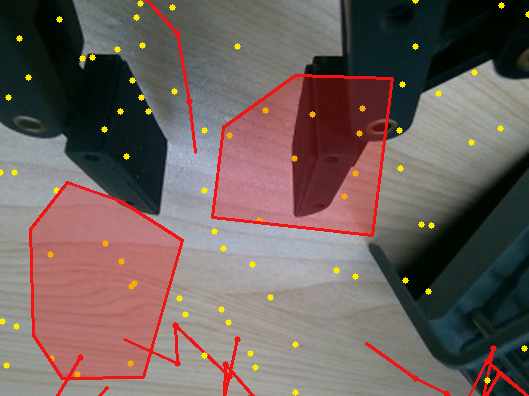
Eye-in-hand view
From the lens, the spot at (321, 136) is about 74 millimetres away.
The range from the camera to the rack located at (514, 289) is 129 millimetres.
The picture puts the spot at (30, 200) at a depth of 122 millimetres.
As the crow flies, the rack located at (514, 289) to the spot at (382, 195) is 57 millimetres.
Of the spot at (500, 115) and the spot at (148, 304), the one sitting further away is the spot at (148, 304).
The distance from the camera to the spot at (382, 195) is 140 millimetres.
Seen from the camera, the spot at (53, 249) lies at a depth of 134 millimetres.
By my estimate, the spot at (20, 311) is 146 millimetres from the camera.
